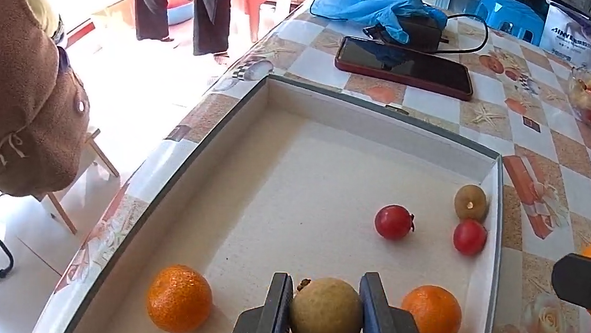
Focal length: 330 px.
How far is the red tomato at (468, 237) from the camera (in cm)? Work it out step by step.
Real span ~ 2.4 cm
Edge pixels: (461, 253), (477, 221)
Span in the image = sqrt((477 - 461)**2 + (253 - 221)**2) = 36 px
Depth = focal length * real span / span in the image = 330 * 2.4 / 36 = 22.0 cm
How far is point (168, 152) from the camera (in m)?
0.247
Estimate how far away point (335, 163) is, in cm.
25.5
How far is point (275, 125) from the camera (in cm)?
27.5
